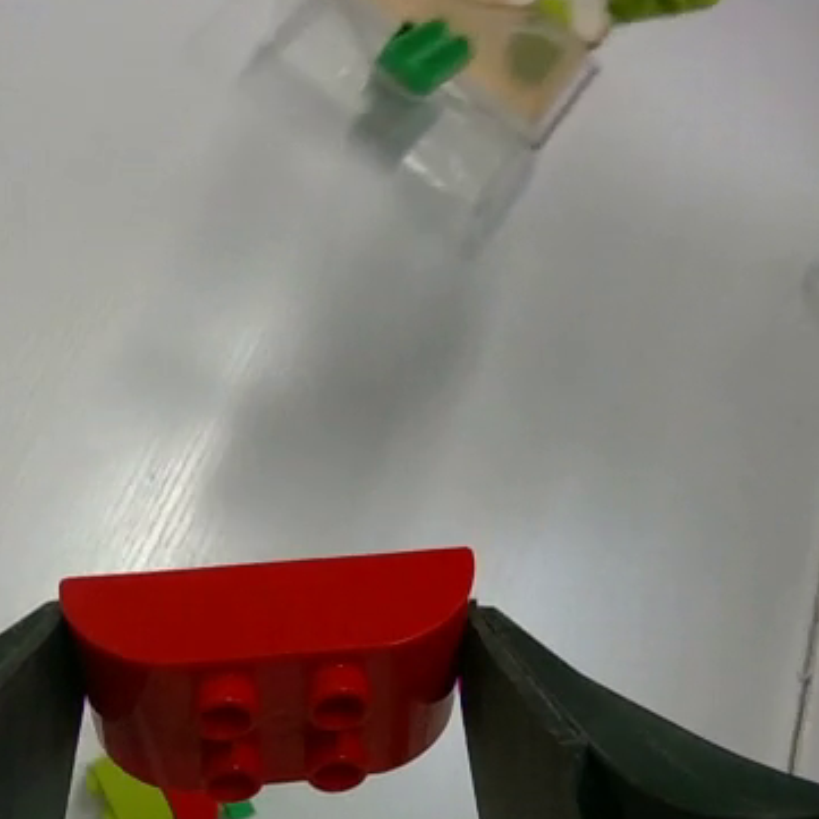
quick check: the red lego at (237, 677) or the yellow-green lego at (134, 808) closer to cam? The red lego.
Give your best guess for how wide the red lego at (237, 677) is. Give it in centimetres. 3.4 centimetres.
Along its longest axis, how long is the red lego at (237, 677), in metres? 0.055 metres.
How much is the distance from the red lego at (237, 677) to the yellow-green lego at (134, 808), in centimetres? 23.9 centimetres.
